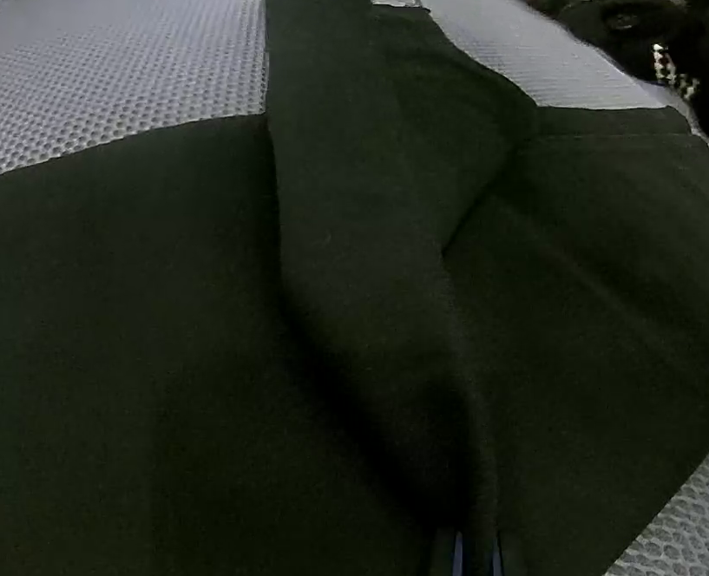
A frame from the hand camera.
the black pants at 123,371 depth estimate ... 134 mm
camera-nearest of the point at 600,388 and the grey honeycomb-textured bed cover at 62,78 ... The point at 600,388
the point at 235,471 observed depth ... 122 mm
3D dist the black pants at 123,371 to the grey honeycomb-textured bed cover at 62,78 ... 192 mm
nearer of the point at 611,316 and the point at 564,125 ... The point at 611,316
